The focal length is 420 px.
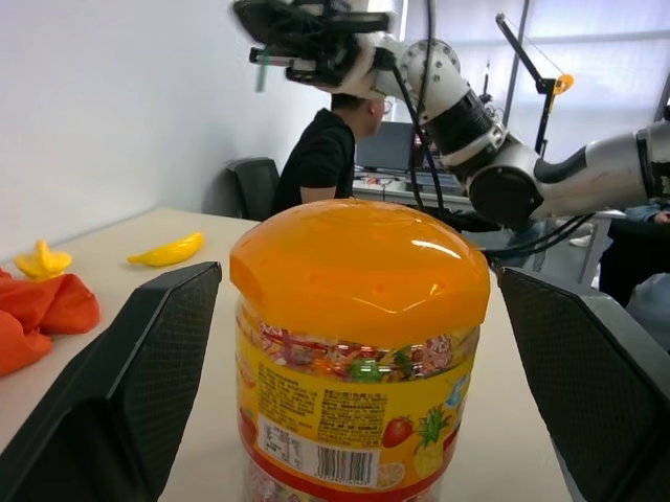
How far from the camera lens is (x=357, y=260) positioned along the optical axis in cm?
15.4

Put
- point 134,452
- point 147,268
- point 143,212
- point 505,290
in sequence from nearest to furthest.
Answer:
point 134,452, point 505,290, point 147,268, point 143,212

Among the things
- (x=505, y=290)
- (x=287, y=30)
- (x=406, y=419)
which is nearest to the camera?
(x=505, y=290)

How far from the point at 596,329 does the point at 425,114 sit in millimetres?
351

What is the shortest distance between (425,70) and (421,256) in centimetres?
26.1

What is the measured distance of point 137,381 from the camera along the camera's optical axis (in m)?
0.061

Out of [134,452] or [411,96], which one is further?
[411,96]

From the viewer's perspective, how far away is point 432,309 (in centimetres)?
14.8

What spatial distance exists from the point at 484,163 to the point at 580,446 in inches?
14.08

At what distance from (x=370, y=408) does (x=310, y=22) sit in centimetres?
28.9

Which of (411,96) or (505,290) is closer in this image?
(505,290)

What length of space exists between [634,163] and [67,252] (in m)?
0.764

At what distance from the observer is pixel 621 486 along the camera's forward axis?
0.061 meters

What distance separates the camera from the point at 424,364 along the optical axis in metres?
0.154

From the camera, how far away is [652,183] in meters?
0.335

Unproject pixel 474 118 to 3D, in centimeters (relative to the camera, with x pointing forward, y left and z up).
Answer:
(38.1, -12.9, 12.4)

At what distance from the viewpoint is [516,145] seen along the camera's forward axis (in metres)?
0.395

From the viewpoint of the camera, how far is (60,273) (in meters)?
0.585

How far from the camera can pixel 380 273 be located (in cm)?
14.9

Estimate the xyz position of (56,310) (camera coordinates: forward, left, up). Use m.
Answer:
(0.430, 0.293, -0.061)

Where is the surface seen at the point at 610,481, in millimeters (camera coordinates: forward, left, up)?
(63, -42, -35)

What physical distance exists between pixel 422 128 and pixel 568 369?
360 mm

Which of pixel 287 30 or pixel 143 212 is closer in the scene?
pixel 287 30
